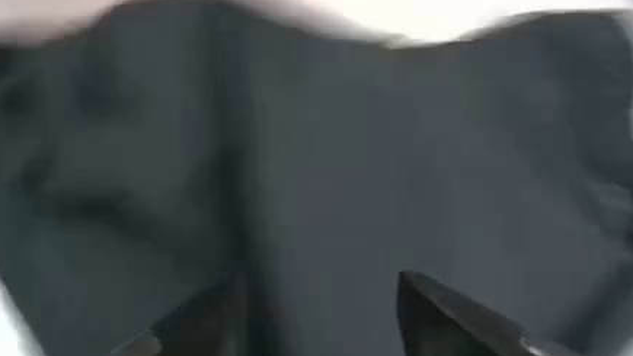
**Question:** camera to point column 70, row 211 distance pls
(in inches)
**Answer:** 7.5 in.

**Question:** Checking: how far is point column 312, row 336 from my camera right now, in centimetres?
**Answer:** 21.1 cm.

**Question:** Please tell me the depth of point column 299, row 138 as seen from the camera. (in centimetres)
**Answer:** 25.2 cm.

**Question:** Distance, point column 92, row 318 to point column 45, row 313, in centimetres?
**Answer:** 1.8 cm.

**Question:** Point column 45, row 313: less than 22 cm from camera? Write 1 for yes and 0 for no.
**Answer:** 1

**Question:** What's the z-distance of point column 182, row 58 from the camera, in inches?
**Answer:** 9.5 in.

